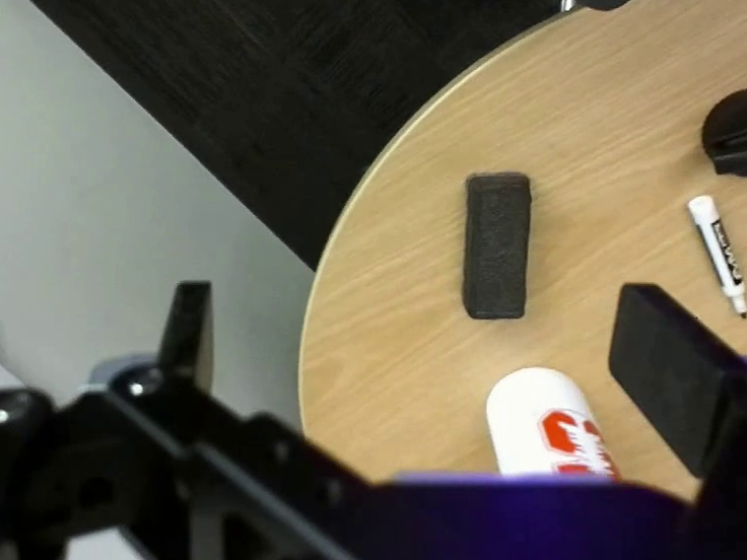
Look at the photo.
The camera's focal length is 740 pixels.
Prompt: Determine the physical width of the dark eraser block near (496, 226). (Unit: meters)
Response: 0.05

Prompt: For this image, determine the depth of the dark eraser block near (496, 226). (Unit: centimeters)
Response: 62

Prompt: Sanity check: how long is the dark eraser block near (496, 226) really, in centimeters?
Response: 13

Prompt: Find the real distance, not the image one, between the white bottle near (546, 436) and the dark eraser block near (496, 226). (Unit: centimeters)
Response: 17

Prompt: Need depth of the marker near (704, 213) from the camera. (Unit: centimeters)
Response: 61

